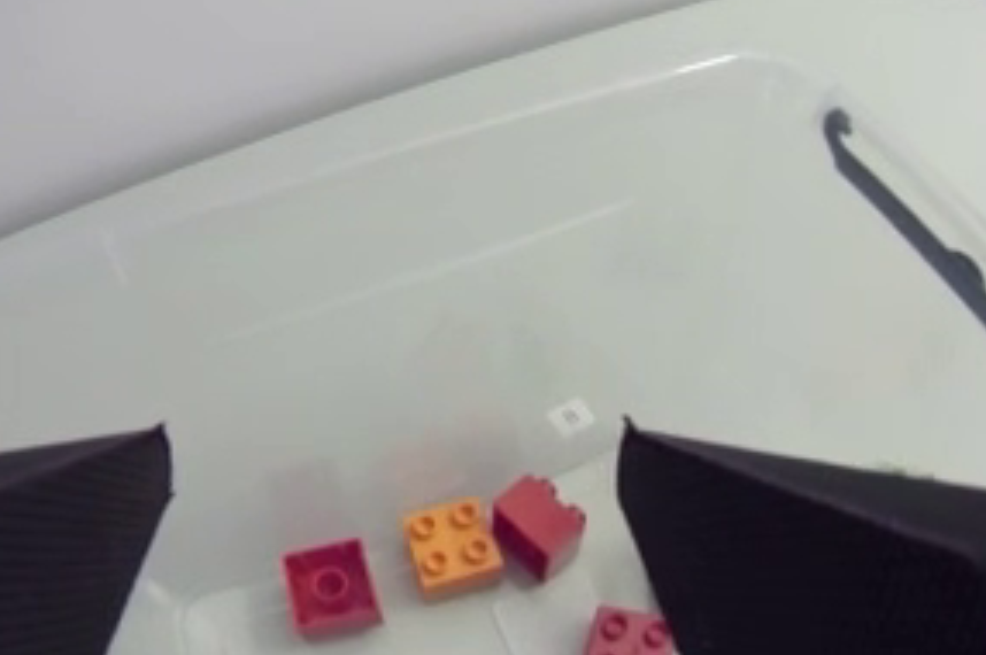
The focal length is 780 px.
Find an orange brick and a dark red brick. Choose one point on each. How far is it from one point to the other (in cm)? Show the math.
Orange brick: at (449, 542), depth: about 28.3 cm
Dark red brick: at (536, 529), depth: about 27.4 cm
Offset in the image plane: about 3.3 cm
Depth offset = 28.3 - 27.4 = 0.9 cm
Straight-line distance = sqrt(offset in the image plane^2 + depth offset^2) = sqrt(3.3^2 + 0.9^2) = 3.4 cm
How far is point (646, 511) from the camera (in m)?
0.097
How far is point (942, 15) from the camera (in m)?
0.563
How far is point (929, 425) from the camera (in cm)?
30.7
